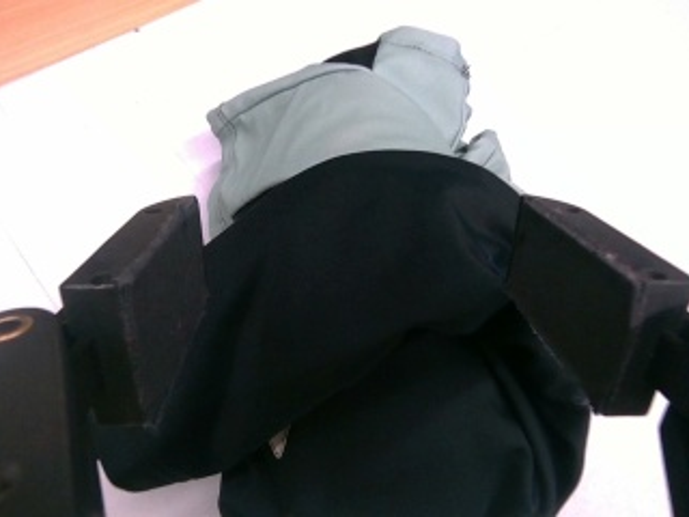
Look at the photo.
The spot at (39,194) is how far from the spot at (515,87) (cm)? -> 28.6 centimetres.
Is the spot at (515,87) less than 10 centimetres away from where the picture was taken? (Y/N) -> N.
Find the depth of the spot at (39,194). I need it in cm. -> 23.1 centimetres.
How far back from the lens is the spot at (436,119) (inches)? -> 7.5 inches.
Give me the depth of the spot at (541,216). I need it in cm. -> 9.6 centimetres.
